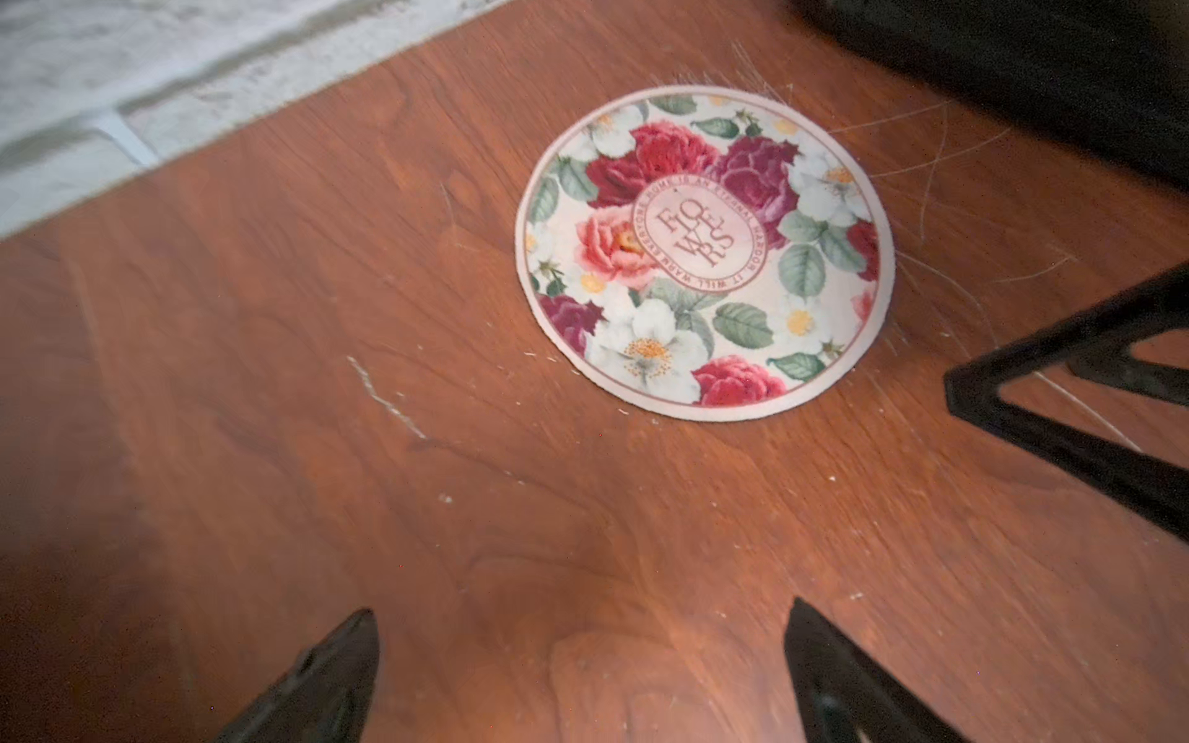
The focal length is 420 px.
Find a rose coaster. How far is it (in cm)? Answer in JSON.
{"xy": [708, 256], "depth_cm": 20.7}
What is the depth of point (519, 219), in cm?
21.7
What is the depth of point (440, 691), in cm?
15.1
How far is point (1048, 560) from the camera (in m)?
0.160
